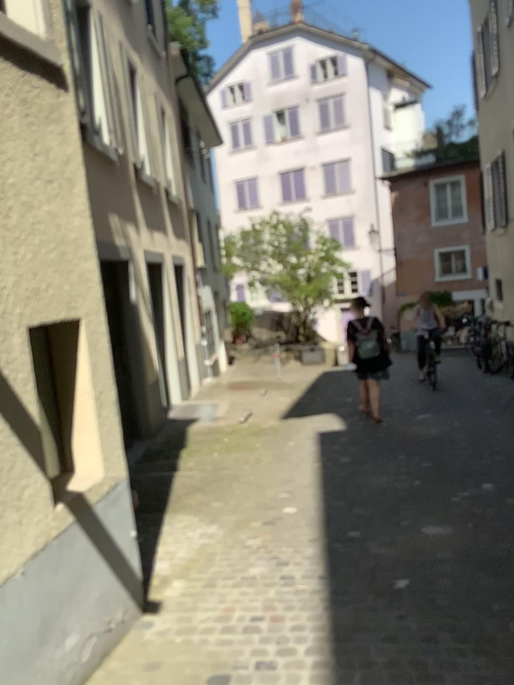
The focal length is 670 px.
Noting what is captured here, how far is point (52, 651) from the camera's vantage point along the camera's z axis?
254 cm

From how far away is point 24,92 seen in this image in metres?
2.72

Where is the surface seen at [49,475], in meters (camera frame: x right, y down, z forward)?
(-0.83, 0.54, 2.68)

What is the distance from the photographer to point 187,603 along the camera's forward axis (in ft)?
11.2

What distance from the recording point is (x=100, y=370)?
3.25m

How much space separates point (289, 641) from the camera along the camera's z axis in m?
2.91

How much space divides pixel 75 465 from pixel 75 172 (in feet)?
4.42

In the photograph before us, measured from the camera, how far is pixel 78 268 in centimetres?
306

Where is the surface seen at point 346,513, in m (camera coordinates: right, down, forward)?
(0.62, 1.20, 4.64)

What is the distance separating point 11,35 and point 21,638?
89.0 inches

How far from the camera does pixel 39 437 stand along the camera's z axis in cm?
262

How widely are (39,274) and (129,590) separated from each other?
1.63 meters

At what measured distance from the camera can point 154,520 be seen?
145 inches

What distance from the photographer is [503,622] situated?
2915 mm

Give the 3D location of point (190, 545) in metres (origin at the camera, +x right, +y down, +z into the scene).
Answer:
(-0.43, 1.32, 4.31)

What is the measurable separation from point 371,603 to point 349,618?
0.64ft
